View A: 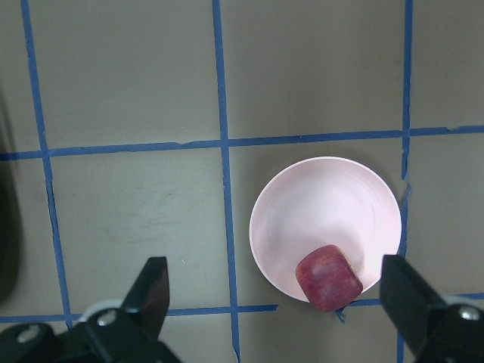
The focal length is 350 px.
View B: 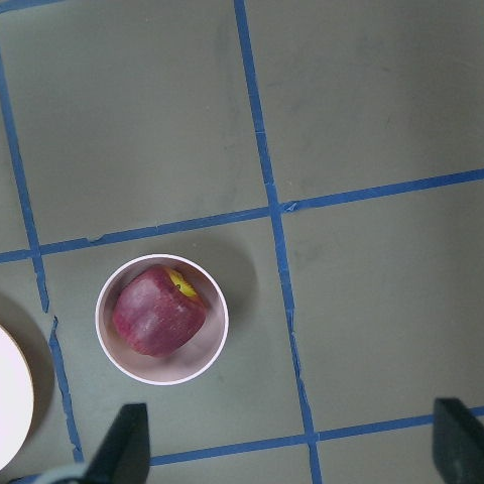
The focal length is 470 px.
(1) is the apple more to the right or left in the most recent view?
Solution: Left.
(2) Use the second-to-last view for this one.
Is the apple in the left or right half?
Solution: Right.
